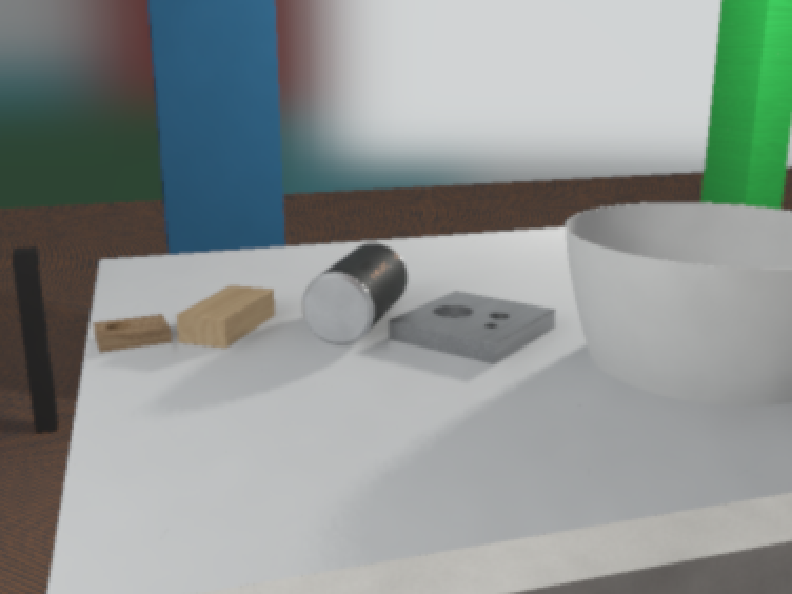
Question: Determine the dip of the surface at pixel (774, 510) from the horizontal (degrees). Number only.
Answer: 0

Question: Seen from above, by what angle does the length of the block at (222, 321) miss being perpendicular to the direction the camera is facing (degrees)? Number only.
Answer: 72

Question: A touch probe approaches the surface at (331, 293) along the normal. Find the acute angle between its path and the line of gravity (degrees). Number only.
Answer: 90

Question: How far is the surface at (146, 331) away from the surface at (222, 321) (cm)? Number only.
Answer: 6.9

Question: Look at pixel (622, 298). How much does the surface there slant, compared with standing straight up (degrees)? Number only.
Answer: 12

